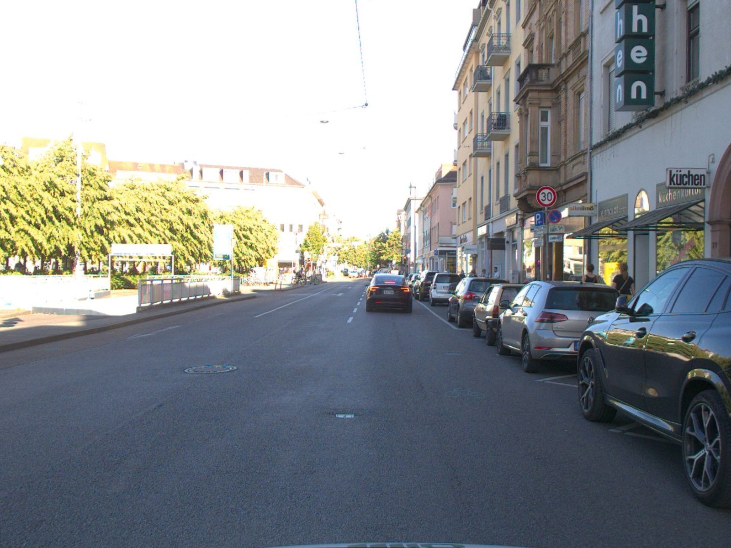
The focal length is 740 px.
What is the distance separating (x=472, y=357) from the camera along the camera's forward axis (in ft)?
43.7

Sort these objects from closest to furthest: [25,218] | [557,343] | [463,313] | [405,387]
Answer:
1. [405,387]
2. [557,343]
3. [463,313]
4. [25,218]

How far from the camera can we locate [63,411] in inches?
310

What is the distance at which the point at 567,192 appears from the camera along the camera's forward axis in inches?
1059

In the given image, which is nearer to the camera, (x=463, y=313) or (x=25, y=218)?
(x=463, y=313)

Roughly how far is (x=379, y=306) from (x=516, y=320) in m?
17.9

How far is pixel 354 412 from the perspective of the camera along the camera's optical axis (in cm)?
800

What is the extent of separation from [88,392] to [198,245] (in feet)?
159

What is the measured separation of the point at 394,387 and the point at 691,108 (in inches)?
425

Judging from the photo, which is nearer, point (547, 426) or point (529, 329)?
point (547, 426)

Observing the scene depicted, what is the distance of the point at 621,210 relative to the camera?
21037 mm

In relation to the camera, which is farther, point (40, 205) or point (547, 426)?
point (40, 205)

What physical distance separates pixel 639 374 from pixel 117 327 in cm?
1701

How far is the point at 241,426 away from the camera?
279 inches

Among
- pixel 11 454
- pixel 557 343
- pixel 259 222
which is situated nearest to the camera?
pixel 11 454

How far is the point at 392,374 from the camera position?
10.7 m

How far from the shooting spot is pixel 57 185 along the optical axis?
138ft

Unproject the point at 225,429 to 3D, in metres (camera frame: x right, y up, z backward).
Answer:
(-1.30, -1.39, -6.89)

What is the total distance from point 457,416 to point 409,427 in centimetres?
85

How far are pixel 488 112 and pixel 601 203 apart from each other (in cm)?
2518

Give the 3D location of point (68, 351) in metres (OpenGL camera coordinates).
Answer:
(-5.70, -1.42, -14.18)

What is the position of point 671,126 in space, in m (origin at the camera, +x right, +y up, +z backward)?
(7.28, 3.34, -17.50)

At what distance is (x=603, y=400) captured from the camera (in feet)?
25.4
